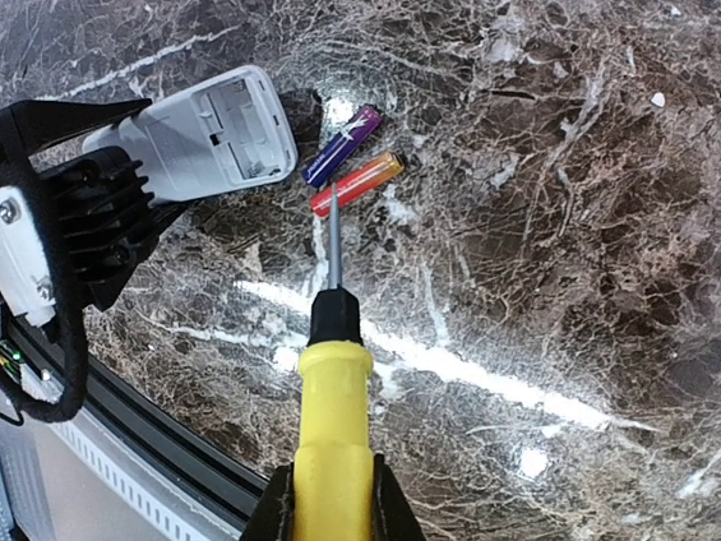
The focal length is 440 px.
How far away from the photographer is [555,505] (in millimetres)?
168

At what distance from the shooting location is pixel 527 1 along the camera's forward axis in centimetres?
14.6

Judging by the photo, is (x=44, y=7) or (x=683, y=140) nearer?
(x=683, y=140)

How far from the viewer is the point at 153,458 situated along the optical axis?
0.274 meters

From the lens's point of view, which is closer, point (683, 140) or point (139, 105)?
point (683, 140)

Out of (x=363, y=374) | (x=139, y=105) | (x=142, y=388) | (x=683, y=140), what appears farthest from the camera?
(x=142, y=388)

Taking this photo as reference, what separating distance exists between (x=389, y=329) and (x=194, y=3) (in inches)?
8.42

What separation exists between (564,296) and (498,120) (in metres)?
0.073

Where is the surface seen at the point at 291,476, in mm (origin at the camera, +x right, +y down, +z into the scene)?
(-14, 43, 84)

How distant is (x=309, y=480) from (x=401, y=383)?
115 millimetres

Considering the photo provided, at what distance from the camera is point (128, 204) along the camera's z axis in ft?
0.345

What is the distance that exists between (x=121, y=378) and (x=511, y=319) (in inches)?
10.42

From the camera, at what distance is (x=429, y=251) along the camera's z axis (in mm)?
179

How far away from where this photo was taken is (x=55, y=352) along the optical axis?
12.58 inches

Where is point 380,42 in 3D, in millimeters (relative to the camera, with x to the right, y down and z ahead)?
(10, -99, 173)

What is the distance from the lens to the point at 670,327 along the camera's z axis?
0.142 metres

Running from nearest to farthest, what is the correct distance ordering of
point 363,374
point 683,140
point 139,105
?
point 363,374, point 683,140, point 139,105

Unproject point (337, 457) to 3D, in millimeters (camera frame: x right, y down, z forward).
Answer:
(-4, 37, 82)

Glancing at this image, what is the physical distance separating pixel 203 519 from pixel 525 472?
219mm

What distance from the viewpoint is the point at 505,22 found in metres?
0.152

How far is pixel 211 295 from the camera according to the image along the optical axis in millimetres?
229

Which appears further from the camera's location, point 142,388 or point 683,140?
point 142,388

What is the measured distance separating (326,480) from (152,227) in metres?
0.083
